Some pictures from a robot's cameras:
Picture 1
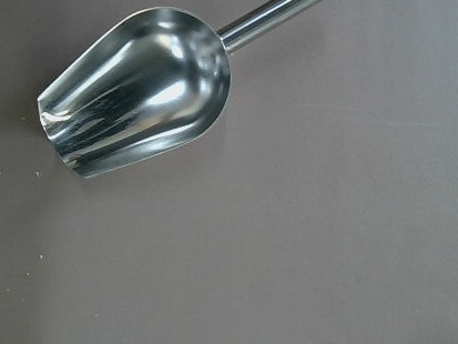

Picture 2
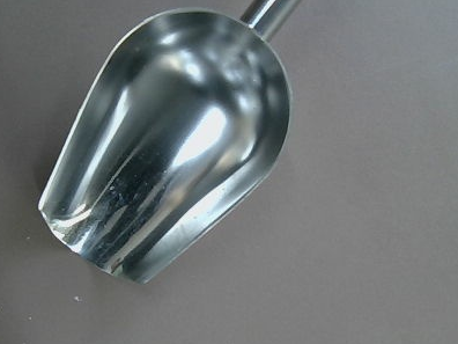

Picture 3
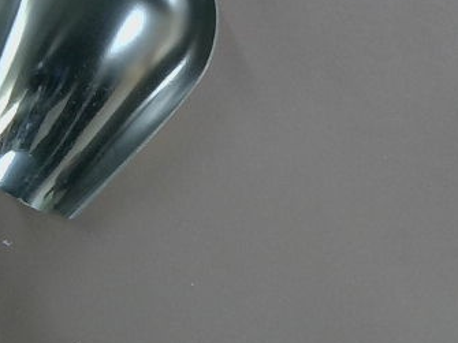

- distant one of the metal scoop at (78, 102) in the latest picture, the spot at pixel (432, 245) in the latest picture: the spot at pixel (432, 245) in the latest picture
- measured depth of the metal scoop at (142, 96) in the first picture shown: 36.0 centimeters
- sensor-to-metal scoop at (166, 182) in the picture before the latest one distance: 27.5 centimeters
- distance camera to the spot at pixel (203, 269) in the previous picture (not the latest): 30.4 centimeters
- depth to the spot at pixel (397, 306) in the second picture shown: 32.8 centimeters
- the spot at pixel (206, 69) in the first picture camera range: 36.0 centimeters
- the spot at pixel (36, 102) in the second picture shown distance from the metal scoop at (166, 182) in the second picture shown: 8.4 centimeters
